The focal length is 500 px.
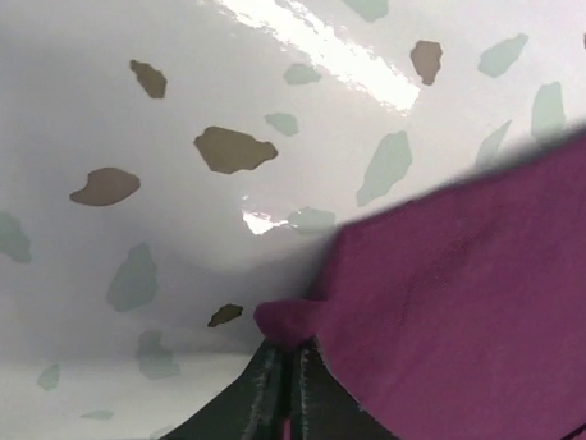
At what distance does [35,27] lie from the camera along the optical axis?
0.308ft

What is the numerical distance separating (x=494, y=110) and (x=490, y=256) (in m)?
0.049

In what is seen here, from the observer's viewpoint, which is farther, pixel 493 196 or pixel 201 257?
pixel 493 196

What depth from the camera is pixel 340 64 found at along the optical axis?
4.55 inches

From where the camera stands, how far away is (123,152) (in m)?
0.109

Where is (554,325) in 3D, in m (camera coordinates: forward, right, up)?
(0.190, 0.104, -0.042)

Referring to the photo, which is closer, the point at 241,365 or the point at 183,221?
the point at 183,221

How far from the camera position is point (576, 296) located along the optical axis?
0.185 metres

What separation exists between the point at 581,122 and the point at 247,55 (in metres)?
0.106

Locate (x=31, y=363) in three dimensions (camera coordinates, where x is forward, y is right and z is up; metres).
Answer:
(0.125, -0.065, -0.036)

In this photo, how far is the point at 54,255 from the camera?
114mm

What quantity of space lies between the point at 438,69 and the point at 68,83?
0.275ft

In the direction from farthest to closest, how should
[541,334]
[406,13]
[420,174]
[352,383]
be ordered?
[541,334] > [352,383] > [420,174] > [406,13]

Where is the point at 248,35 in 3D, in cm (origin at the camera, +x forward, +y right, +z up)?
(10.6, -0.9, 3.8)

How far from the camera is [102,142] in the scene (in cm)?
10.7

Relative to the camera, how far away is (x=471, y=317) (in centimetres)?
17.1

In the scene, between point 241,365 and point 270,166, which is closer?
point 270,166

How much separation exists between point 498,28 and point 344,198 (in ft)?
0.188

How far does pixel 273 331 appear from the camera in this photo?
135 millimetres

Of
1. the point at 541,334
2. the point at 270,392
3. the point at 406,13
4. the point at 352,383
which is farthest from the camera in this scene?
the point at 541,334

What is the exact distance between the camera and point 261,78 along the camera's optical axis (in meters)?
0.111

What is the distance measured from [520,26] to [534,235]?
0.227ft
